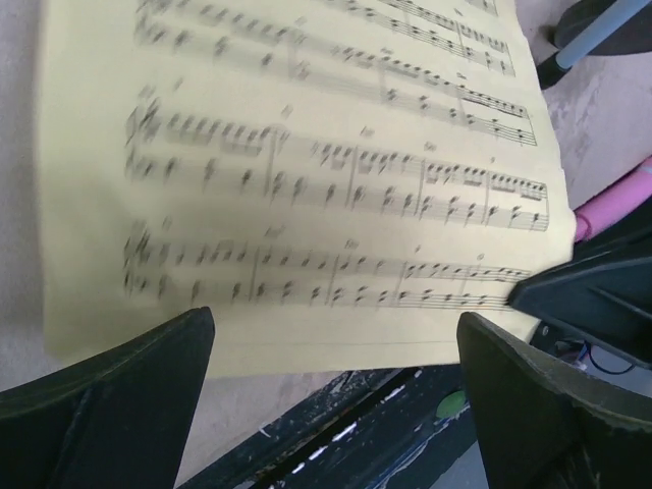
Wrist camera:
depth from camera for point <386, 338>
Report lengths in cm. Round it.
18cm
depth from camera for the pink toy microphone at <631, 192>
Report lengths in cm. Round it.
45cm
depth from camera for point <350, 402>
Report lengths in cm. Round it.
28cm
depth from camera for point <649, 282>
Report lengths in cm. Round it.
19cm
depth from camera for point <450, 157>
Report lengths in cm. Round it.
18cm
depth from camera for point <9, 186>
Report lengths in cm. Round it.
16cm
